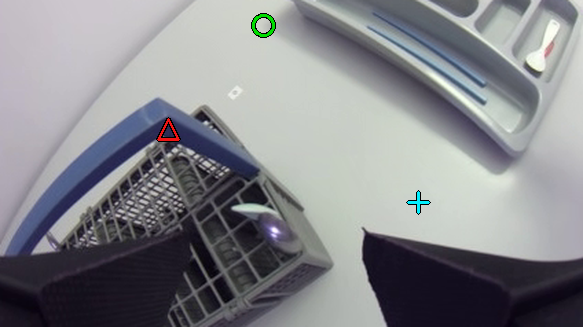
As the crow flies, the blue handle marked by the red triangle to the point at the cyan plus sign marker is 23.5 cm.
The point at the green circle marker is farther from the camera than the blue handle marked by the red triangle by 29.6 cm.
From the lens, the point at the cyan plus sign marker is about 27.9 cm away.
